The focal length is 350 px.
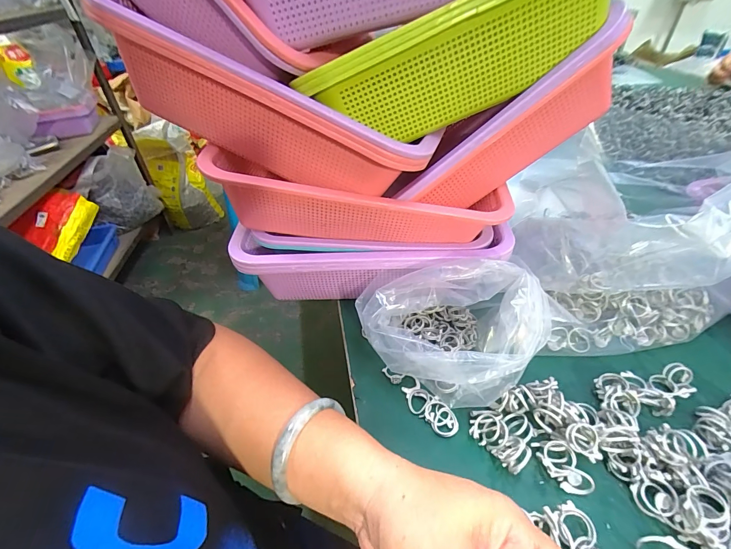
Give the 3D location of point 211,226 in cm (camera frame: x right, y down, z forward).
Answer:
(-79.7, -25.0, 181.9)

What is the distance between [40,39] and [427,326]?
275.8 centimetres

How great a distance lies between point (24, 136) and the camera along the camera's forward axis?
108.8cm

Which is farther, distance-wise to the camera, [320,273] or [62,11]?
[62,11]

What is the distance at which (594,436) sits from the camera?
0.910 feet

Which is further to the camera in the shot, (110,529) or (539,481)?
(539,481)

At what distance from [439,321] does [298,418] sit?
0.21m

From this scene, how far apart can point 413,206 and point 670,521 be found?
29.5cm

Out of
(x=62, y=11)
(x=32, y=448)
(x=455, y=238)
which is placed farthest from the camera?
(x=62, y=11)

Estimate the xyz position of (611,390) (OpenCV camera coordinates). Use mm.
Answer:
(220, 103, 314)

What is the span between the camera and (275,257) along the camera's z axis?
0.35 meters

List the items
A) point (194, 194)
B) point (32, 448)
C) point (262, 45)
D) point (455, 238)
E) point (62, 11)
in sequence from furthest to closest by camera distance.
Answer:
point (194, 194), point (62, 11), point (455, 238), point (262, 45), point (32, 448)

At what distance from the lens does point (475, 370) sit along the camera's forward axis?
0.29 m

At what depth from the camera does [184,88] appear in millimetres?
288

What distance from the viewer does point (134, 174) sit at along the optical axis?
1407mm

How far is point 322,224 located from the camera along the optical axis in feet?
1.16

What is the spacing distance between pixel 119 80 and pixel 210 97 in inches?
92.93

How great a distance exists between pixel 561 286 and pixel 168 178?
173.4cm

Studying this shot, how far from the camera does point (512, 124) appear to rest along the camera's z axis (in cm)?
29.2

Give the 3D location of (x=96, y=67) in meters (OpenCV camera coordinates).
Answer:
(-0.927, -0.712, 1.208)

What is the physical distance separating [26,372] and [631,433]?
0.38 metres

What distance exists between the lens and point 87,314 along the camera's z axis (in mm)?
181

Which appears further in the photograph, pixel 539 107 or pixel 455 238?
pixel 455 238
